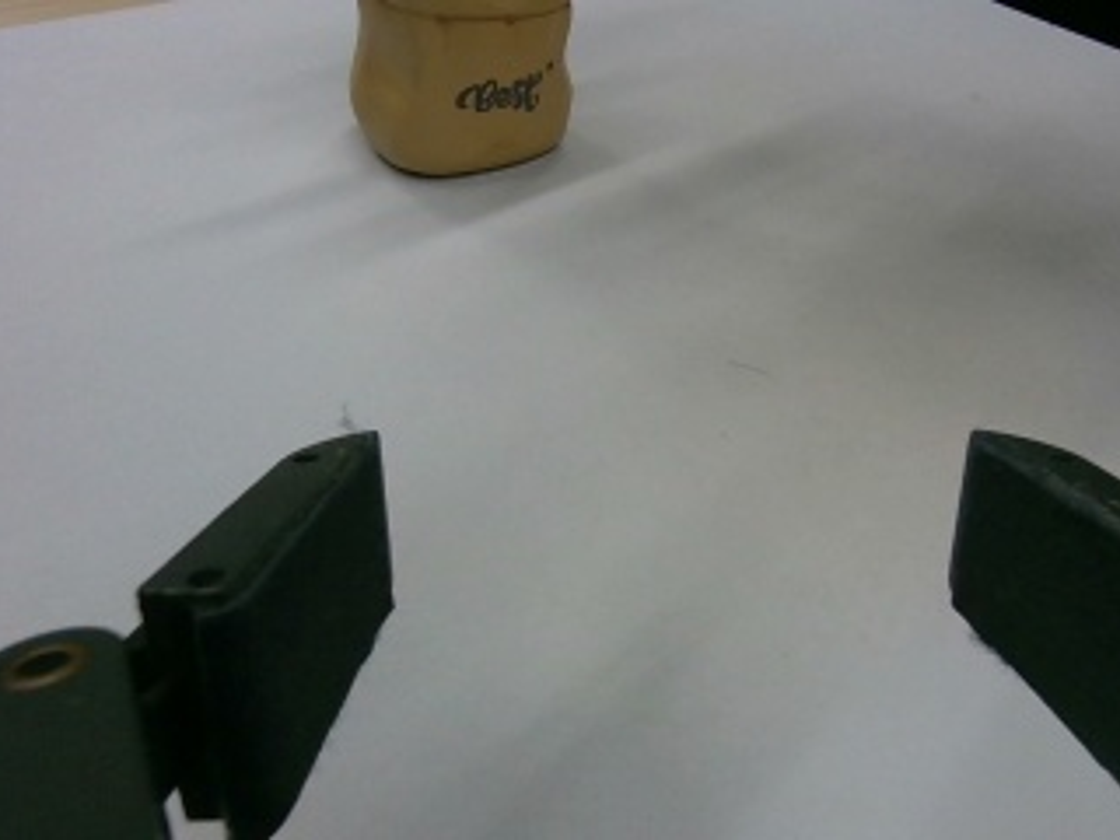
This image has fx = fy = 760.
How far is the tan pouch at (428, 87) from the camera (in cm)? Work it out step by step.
Real size ≈ 8.0 cm
Edges: (351, 87), (568, 87)
Size in the image = 568 − 351 = 217 px
Distance from the camera = focal length × real size / size in the image = 760 × 8.0 / 217 = 28.0 cm
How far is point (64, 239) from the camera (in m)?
0.243
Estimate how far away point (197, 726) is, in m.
0.065
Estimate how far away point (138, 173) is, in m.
0.272
